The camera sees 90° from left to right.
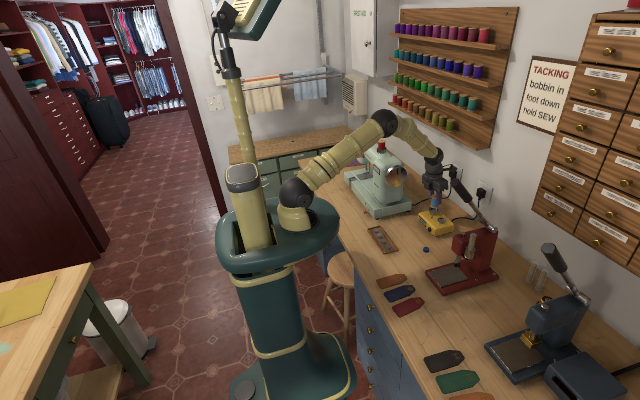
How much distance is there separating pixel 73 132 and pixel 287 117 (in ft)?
11.370

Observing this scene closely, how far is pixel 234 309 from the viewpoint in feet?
7.320

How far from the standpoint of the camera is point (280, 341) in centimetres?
118.4

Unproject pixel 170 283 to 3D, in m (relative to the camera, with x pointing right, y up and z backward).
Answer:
(-1.173, -0.655, -2.503)

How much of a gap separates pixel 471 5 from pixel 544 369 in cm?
127.8

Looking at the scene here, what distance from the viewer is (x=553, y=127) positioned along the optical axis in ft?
3.351

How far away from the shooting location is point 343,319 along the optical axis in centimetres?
189.1

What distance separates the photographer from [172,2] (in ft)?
7.149

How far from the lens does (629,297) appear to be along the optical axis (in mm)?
919

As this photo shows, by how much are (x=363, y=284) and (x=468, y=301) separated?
0.403 m

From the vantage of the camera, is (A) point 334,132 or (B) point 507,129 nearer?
(B) point 507,129

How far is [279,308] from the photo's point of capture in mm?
1098

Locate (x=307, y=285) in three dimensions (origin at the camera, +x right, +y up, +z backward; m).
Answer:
(-0.093, -0.633, -2.362)

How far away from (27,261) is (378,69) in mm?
3038

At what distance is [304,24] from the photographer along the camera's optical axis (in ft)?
8.094

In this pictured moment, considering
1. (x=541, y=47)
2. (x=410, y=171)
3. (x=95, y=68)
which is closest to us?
(x=541, y=47)

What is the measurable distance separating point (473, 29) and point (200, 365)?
218.7 cm

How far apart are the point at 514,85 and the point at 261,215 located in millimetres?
998

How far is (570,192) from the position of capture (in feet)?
2.794

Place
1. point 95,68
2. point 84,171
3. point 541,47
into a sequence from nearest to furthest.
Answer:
point 541,47
point 84,171
point 95,68

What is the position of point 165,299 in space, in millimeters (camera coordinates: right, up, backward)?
(-1145, -738, -2366)

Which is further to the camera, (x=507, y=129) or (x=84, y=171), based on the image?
(x=84, y=171)

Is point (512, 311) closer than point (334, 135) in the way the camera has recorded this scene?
Yes
